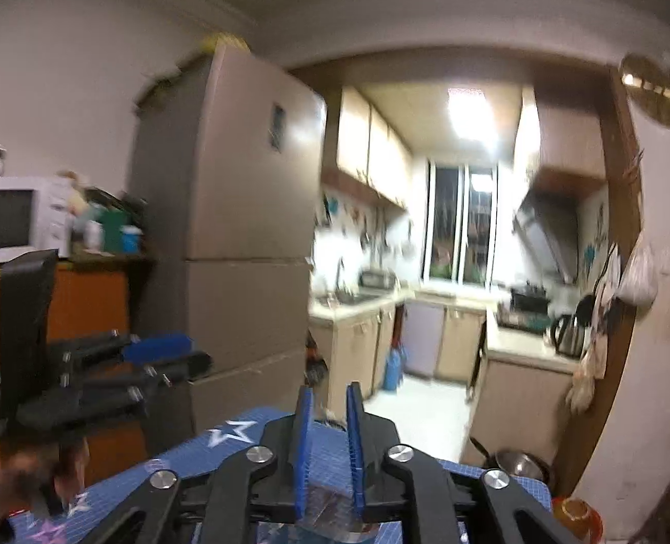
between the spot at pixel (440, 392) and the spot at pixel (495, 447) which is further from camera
The spot at pixel (440, 392).
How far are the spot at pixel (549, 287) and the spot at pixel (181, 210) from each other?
~2.49 metres.
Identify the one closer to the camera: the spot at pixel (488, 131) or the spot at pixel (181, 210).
The spot at pixel (181, 210).
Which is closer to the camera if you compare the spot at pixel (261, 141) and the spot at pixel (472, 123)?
The spot at pixel (261, 141).
